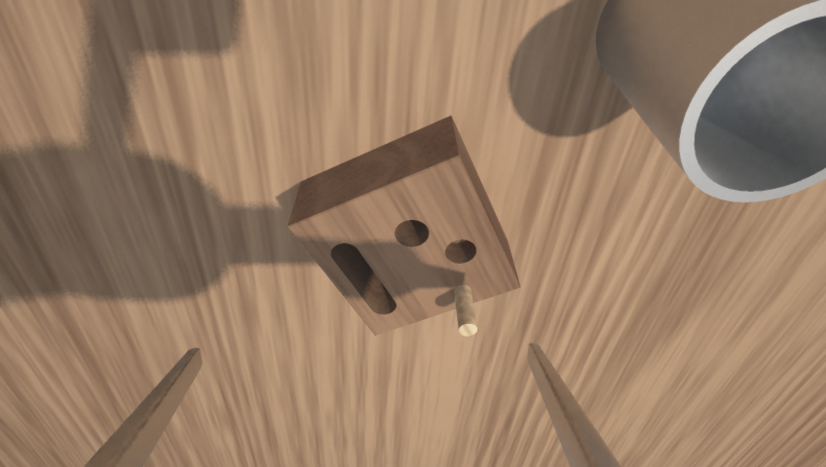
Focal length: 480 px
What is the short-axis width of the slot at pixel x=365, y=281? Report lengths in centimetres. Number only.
1.1

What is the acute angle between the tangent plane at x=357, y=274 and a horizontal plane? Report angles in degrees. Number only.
90

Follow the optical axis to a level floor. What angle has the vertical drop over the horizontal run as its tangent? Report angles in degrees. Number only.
52

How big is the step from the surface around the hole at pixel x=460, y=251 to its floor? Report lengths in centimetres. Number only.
1.2

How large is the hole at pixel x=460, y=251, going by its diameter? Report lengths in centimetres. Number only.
1.2

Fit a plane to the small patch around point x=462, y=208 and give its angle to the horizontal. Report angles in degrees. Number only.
0

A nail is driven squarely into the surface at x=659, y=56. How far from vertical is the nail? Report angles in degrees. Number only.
88

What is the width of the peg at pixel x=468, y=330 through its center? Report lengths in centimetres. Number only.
0.7

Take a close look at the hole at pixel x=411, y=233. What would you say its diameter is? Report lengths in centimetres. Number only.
1.3

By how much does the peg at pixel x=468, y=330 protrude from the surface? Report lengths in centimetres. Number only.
2.0

